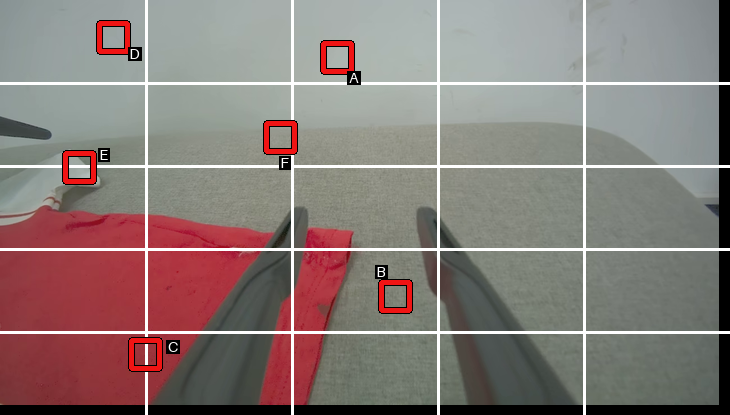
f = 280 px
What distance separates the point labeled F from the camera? From where the picture was taken, the point labeled F is about 35.3 centimetres away.
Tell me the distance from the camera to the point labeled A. The point labeled A sits 45.3 centimetres from the camera.
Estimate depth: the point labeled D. Seen from the camera, the point labeled D lies at a depth of 45.4 centimetres.
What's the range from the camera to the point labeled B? The distance from the camera to the point labeled B comes out to 17.2 centimetres.
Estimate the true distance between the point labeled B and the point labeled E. The distance of the point labeled B from the point labeled E is about 35.9 centimetres.
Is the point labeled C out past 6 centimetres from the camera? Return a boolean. true
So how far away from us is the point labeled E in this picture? The distance between the lens and the point labeled E is 28.6 centimetres.
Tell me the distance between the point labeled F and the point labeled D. From the point labeled F to the point labeled D it is 39.5 centimetres.
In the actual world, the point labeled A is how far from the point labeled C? The straight-line distance between the point labeled A and the point labeled C is 45.2 centimetres.
